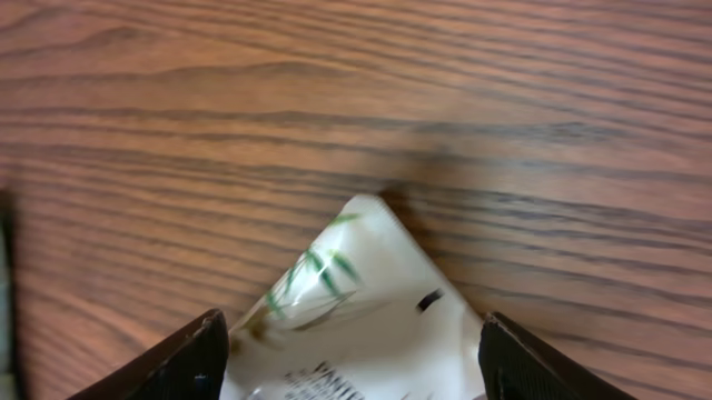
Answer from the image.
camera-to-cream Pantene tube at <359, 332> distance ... 0.10 m.
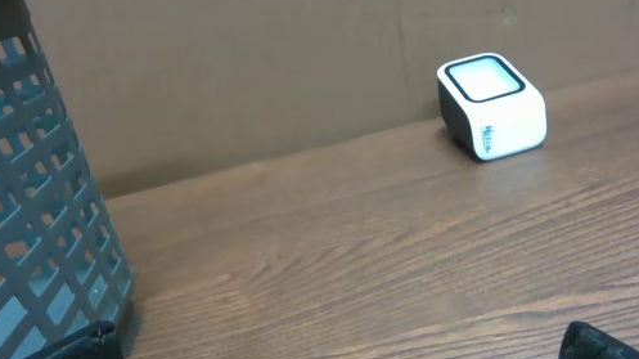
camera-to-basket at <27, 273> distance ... 0.23 m.
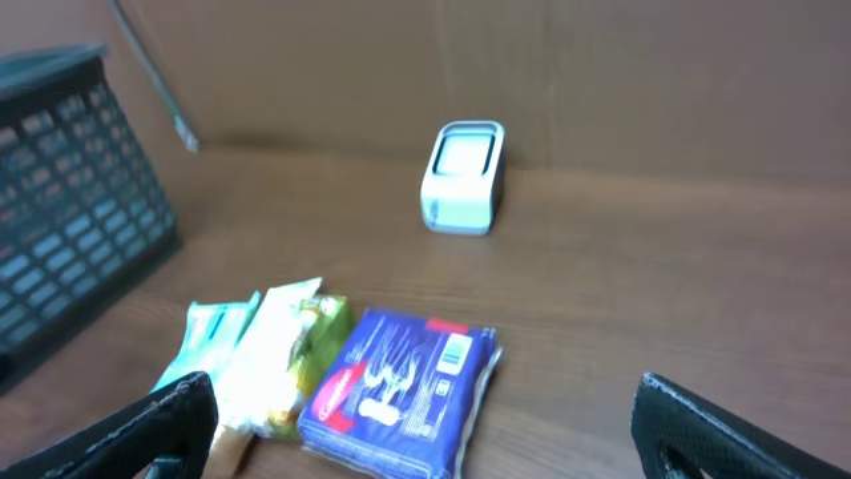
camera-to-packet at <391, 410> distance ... 0.31 m.
